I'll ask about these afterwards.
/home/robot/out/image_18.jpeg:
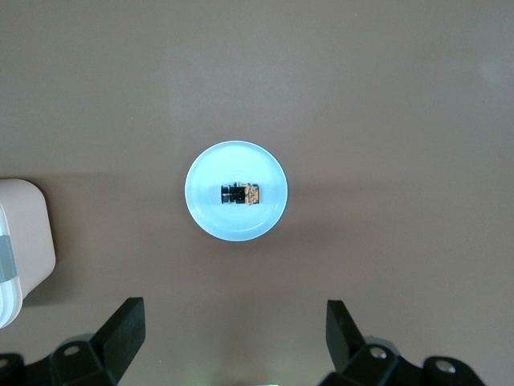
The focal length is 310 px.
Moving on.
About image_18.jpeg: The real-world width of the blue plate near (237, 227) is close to 7.3 inches.
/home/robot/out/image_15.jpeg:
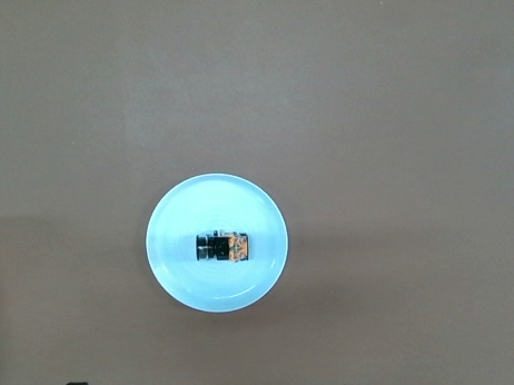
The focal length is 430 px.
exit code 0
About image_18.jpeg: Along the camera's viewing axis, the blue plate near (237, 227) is 23.4 inches out.
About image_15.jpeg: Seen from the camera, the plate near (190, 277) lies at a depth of 23.3 inches.
